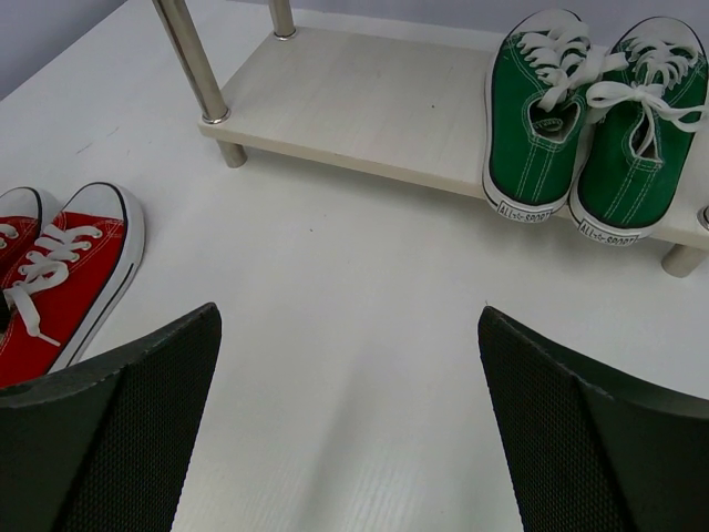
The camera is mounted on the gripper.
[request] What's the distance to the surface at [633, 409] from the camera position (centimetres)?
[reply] about 6.7 cm
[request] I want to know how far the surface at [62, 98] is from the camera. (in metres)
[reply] about 0.607 m
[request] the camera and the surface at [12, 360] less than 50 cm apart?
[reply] yep
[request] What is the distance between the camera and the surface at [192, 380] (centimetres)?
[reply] about 12.5 cm
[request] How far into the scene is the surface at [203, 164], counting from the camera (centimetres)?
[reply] about 50.5 cm
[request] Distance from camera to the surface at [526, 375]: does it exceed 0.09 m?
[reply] yep
